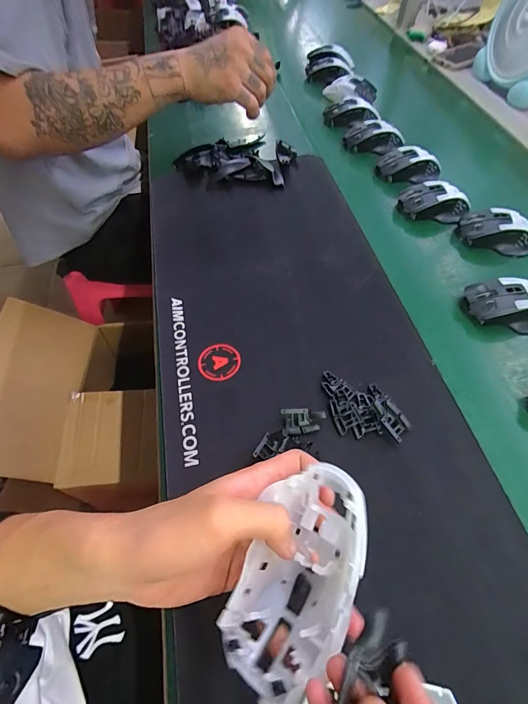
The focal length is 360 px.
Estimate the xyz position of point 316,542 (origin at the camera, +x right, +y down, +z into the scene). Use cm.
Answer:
(3.2, 11.8, 21.8)

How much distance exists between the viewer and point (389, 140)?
0.669m

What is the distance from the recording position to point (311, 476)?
0.719 ft

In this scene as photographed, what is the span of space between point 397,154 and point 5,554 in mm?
731

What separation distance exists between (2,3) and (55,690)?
799mm

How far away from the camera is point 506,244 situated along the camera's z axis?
0.519 metres

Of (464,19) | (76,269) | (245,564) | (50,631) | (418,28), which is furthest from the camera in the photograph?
(464,19)

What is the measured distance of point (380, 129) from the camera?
0.665 meters

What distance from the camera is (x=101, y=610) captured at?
391mm

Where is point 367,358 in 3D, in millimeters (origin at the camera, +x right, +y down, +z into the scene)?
(117, 7, 401)

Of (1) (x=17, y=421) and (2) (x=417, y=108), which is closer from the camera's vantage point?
(1) (x=17, y=421)

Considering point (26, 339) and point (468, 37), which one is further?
point (468, 37)

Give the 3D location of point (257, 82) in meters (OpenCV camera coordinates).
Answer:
(-0.009, -0.365, 0.481)

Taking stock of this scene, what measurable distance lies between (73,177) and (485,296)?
2.222 ft

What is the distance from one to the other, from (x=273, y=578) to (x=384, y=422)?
0.185 metres

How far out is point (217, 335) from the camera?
0.428 metres

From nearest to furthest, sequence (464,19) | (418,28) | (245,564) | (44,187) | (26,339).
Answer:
(245,564) < (44,187) < (26,339) < (418,28) < (464,19)

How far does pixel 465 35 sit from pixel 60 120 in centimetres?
122.4

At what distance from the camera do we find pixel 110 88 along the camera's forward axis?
0.448 m

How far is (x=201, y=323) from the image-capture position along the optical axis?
0.439 m

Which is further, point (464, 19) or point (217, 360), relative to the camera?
point (464, 19)

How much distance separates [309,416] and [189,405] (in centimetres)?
12.8

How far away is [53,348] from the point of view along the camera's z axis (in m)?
0.726
